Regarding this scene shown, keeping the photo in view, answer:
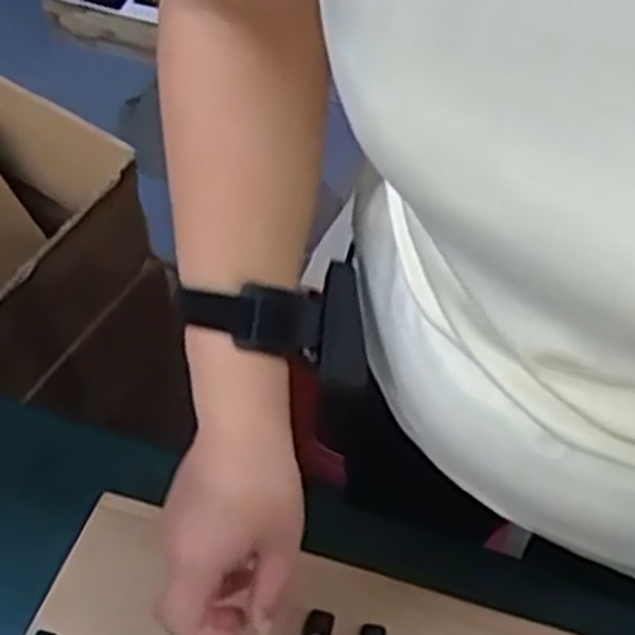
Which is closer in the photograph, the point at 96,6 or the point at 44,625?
the point at 44,625

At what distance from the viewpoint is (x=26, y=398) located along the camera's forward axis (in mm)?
952

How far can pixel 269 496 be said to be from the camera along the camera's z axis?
0.47 metres

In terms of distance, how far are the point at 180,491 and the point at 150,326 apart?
24.33 inches

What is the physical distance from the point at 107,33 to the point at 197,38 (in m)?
1.53

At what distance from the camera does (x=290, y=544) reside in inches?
18.77

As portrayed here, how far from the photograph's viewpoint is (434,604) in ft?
1.86

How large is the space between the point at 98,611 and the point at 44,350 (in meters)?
0.41

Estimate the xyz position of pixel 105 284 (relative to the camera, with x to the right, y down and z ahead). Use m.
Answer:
(-0.217, -0.033, 0.953)

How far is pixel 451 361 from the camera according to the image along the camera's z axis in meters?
0.45

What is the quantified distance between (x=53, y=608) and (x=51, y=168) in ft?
2.12

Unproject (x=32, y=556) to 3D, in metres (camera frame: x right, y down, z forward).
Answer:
(-0.185, 0.155, 0.591)

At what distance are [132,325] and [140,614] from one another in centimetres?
55.0

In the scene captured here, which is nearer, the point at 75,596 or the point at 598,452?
the point at 598,452

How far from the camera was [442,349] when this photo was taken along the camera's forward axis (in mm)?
451

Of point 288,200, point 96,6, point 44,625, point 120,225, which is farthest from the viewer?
point 96,6

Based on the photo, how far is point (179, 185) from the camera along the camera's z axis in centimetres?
46.2

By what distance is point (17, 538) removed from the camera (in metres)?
0.60

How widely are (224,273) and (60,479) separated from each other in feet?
0.79

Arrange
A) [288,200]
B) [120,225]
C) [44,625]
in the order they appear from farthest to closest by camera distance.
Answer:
[120,225], [44,625], [288,200]

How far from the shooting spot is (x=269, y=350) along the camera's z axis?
475 mm

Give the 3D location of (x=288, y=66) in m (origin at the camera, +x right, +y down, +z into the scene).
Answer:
(-0.013, -0.117, 0.441)

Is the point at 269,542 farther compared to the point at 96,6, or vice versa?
the point at 96,6
